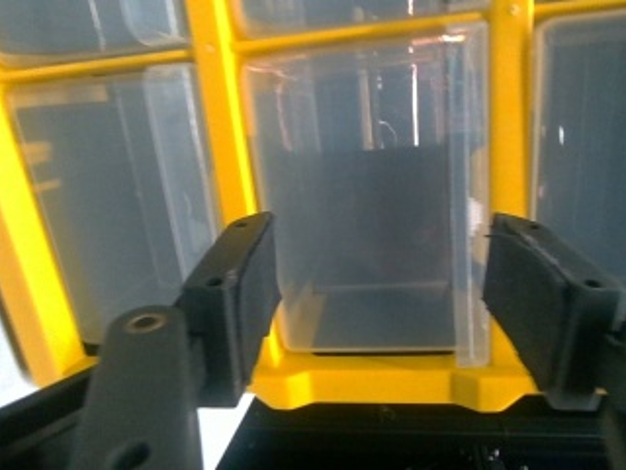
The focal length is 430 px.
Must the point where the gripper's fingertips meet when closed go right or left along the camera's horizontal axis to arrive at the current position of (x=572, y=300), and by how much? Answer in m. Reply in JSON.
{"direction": "right", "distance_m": 0.028}

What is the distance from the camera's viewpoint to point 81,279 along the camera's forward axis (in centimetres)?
18.8

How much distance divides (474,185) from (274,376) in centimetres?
10.3

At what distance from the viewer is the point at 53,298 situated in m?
0.187

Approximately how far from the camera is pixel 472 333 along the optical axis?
151mm

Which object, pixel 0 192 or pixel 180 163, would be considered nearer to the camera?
pixel 180 163

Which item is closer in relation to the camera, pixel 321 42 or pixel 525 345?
pixel 525 345

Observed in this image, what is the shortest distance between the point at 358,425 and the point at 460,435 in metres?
0.263

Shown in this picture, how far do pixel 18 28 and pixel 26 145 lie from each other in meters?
0.042

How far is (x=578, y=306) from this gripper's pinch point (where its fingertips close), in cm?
5.0

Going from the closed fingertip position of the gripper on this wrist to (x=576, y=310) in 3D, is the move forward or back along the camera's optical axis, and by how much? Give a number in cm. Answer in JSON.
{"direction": "back", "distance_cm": 4.1}

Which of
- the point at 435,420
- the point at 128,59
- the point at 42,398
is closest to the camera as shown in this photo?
the point at 42,398

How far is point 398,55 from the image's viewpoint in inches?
5.19

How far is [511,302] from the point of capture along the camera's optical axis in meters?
0.090

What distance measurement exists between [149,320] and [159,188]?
10.3 centimetres

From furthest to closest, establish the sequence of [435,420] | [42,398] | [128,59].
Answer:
[435,420] > [128,59] > [42,398]

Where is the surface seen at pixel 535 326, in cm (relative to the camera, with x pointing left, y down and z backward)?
(-4.4, 1.8, -8.1)

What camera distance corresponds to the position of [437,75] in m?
0.131

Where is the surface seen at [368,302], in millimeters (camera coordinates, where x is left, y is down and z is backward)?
(-22, 26, -161)

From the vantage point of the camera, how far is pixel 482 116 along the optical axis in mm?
131

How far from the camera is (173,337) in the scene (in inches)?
2.69

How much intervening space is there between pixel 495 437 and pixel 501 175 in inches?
44.88

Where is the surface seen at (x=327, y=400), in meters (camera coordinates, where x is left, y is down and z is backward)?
(-0.006, 0.066, -0.169)

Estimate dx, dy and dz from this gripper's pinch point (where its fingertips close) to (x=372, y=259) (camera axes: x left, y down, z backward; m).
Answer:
(-0.004, 0.003, -0.045)

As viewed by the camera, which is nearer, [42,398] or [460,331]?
[42,398]

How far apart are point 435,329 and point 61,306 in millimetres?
157

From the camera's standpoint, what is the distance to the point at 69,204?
178 millimetres
